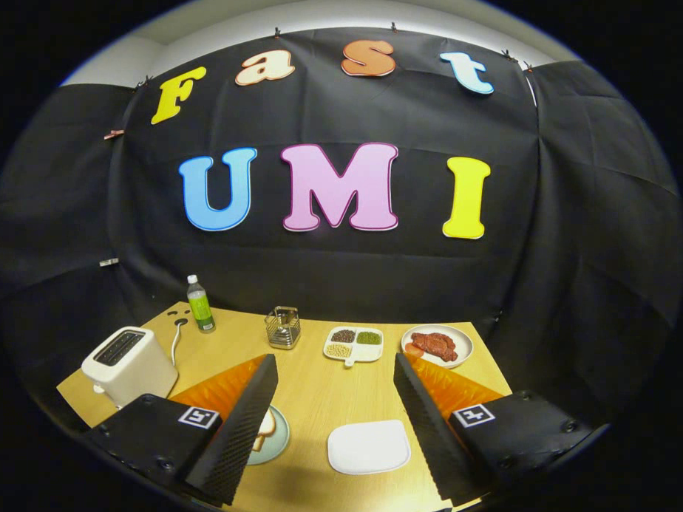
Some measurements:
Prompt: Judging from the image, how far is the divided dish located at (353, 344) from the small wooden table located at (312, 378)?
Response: Approximately 167 millimetres.

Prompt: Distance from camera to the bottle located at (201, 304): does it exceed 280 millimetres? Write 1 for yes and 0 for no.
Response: 1

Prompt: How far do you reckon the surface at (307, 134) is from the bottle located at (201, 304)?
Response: About 718 millimetres apart.

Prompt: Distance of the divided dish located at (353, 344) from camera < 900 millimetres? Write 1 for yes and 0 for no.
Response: 1

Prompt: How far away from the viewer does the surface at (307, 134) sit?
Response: It's roughly 700 millimetres from the lens.

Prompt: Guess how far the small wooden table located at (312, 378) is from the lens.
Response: About 513 millimetres from the camera.

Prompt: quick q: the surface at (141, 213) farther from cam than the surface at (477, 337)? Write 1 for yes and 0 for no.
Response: 1

